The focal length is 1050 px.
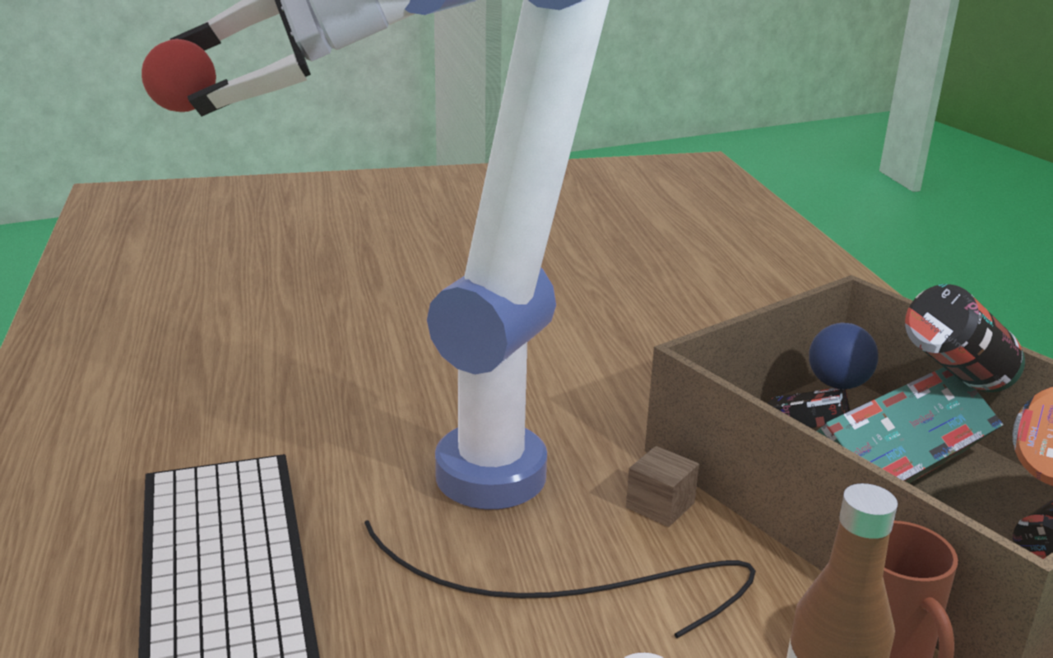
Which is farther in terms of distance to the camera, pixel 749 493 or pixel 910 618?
pixel 749 493

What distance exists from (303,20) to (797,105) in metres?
3.697

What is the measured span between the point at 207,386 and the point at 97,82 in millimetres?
2356

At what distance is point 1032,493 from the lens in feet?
3.323

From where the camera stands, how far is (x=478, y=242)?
0.881 m

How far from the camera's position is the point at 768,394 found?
1.150 m

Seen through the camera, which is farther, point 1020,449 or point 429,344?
point 429,344

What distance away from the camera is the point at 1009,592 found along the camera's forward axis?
29.98 inches

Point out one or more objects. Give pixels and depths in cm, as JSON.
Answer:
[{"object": "ball", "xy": [843, 356], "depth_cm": 102.6}, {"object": "jar", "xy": [965, 338], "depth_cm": 90.7}]

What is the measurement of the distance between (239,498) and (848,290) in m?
0.680

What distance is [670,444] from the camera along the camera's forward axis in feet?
3.383

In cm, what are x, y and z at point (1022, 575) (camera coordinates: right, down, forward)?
(35.3, 17.5, 74.9)

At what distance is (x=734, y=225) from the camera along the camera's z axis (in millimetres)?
1629

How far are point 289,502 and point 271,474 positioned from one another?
4.5 cm

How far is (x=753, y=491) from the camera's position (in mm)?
953

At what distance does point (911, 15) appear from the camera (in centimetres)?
358.9

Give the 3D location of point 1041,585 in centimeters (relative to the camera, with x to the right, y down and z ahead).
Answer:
(36.1, 17.9, 73.9)

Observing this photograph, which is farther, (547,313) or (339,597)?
(547,313)
